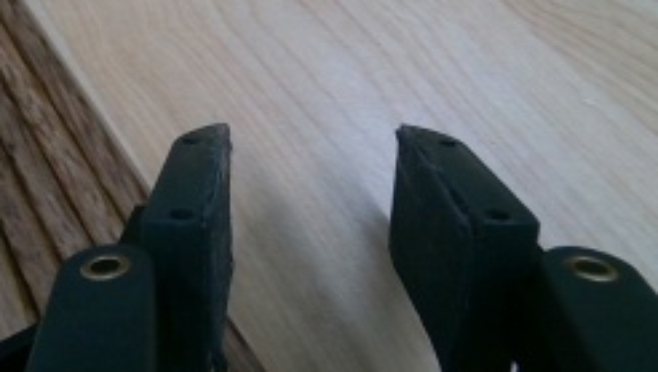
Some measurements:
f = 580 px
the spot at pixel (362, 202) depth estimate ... 4.6 inches.
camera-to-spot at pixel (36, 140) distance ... 4.6 inches.
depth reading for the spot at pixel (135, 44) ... 5.2 inches.
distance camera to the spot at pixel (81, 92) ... 4.9 inches.
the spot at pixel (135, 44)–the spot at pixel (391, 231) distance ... 2.9 inches.
